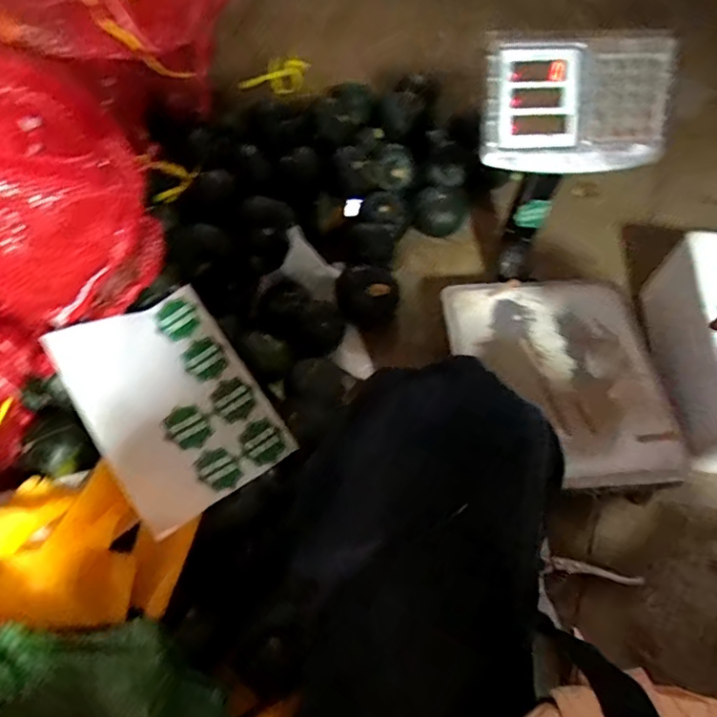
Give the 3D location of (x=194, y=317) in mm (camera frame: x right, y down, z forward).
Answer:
(-215, -55, 700)

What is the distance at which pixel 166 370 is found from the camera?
67.2 cm

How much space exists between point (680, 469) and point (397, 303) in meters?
0.457

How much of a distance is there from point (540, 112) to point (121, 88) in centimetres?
58.7

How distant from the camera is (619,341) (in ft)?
2.529

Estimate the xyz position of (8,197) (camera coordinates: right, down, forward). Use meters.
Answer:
(-0.341, -0.156, 0.518)

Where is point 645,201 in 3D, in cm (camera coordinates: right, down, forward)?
(54.2, -29.6, 100.3)

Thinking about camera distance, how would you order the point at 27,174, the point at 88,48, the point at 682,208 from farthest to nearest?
the point at 682,208, the point at 88,48, the point at 27,174

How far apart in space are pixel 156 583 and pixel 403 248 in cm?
64.4

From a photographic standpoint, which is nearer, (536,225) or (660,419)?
(660,419)

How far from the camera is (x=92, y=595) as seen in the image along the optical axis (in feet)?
1.898

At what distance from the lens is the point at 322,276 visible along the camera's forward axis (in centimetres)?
85.8

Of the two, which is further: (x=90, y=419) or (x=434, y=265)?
(x=434, y=265)

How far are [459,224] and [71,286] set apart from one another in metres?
0.629

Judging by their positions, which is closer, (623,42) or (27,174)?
(27,174)

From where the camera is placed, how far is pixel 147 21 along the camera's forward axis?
90.5 centimetres

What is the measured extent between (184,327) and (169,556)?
282 mm

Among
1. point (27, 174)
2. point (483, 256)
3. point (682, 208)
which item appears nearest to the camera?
point (27, 174)

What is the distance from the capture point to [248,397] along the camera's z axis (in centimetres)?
67.7

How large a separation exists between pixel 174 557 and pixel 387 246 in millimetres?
587

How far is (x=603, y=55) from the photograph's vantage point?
0.631 meters

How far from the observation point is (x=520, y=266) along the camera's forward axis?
88.6cm

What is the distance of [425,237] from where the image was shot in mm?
959
